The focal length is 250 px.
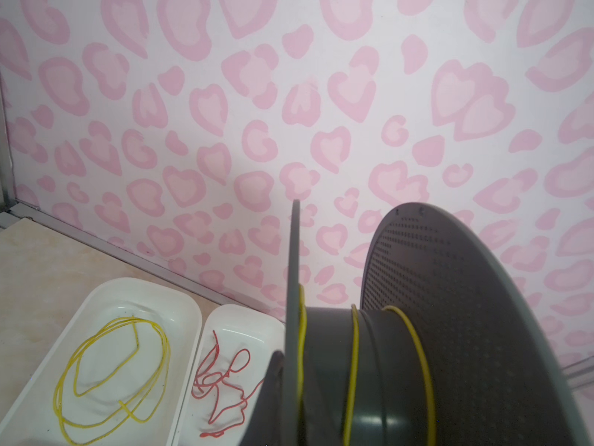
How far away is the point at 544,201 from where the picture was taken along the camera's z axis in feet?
1.298

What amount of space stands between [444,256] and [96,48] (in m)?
0.452

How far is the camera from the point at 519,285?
1.580ft

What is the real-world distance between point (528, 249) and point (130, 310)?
0.679 m

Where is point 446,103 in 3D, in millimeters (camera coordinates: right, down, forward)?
(196, -147, 336)

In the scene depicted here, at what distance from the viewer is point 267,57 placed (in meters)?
0.318

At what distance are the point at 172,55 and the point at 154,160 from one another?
0.496 ft

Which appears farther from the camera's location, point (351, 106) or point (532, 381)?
point (351, 106)

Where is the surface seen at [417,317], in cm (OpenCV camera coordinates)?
(5.6, 4.1, 11.8)

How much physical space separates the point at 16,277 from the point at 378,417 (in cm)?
53.3

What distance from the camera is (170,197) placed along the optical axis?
0.432m

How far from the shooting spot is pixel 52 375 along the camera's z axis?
11.43 inches

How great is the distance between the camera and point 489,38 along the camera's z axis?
0.984 ft

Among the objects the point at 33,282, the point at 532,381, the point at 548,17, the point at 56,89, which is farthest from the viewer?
the point at 33,282

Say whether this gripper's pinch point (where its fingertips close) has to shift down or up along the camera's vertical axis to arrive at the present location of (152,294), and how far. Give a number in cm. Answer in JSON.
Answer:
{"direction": "down", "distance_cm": 5.9}

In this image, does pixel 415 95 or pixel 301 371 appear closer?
pixel 301 371

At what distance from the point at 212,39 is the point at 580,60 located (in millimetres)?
441

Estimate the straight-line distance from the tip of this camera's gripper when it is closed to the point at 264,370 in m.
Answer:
0.425

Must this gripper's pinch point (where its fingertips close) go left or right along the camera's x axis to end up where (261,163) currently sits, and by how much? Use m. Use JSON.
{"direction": "left", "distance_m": 0.053}

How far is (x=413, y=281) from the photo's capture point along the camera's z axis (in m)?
0.123

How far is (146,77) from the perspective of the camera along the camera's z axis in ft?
1.099

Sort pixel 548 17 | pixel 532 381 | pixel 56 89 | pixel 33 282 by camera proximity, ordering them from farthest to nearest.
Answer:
pixel 33 282 > pixel 56 89 > pixel 548 17 > pixel 532 381

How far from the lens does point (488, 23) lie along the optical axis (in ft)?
0.961

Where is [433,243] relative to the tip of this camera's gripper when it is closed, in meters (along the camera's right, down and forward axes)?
(0.064, -0.042, 0.018)

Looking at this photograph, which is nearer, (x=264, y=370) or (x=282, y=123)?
(x=282, y=123)

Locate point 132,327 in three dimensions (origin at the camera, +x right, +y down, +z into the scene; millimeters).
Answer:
(-269, 160, 397)

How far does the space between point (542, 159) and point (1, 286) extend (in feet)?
2.625
